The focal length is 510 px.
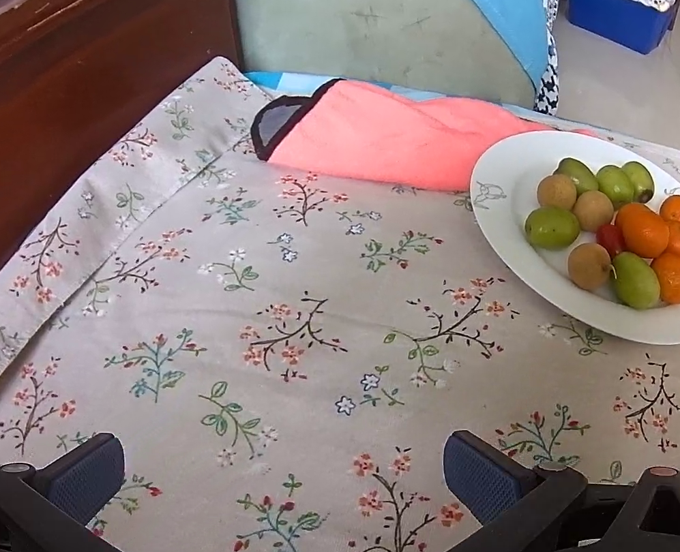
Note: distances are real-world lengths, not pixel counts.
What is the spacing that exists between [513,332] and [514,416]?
52mm

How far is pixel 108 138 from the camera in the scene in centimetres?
36.5

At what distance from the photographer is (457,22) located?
0.436 m

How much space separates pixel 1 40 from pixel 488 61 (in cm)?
41.4

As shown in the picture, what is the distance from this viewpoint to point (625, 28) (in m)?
1.445

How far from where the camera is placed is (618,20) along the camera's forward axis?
1440mm

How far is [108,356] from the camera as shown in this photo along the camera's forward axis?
0.270 meters

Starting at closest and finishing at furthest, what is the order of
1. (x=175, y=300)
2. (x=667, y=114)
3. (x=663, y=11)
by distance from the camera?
(x=175, y=300)
(x=667, y=114)
(x=663, y=11)

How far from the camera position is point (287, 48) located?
20.48 inches

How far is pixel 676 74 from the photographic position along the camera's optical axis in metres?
1.374

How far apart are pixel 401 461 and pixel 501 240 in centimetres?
15.0

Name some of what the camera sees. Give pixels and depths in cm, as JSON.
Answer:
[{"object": "blue basket", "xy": [626, 8], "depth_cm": 138.7}, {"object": "pink cloth", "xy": [394, 144], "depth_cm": 36.8}, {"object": "white plate", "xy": [503, 226], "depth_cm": 31.3}]

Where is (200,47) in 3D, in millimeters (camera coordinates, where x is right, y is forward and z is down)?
(-131, 453, -227)

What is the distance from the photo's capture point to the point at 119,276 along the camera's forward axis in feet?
1.032

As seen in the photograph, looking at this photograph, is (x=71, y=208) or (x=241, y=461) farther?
(x=71, y=208)

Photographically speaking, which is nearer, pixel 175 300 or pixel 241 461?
pixel 241 461

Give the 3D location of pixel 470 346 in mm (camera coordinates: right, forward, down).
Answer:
(71, 269, 37)

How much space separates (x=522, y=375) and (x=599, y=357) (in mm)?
50
